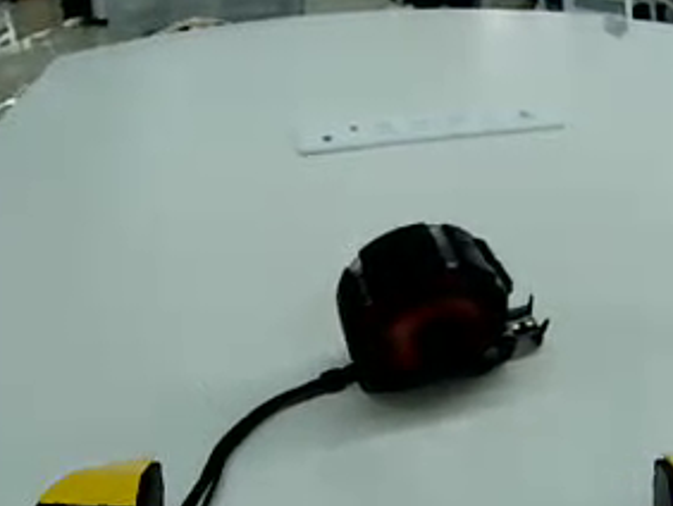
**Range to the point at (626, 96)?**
60.0 cm.

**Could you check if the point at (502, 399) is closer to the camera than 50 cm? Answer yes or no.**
Yes.

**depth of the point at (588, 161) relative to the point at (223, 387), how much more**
17.9 cm.

